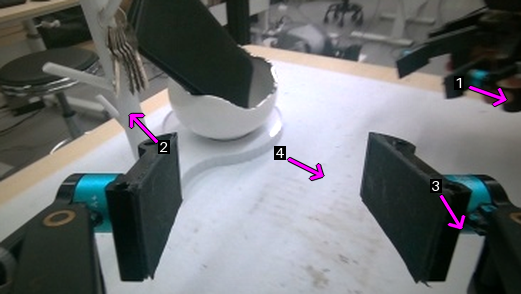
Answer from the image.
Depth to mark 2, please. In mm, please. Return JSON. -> {"value_mm": 272}
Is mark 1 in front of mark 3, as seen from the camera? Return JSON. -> {"value": false}
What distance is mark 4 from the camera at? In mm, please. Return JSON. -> {"value_mm": 360}
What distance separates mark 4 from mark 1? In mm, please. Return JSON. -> {"value_mm": 216}
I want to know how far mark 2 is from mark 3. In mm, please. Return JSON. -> {"value_mm": 261}
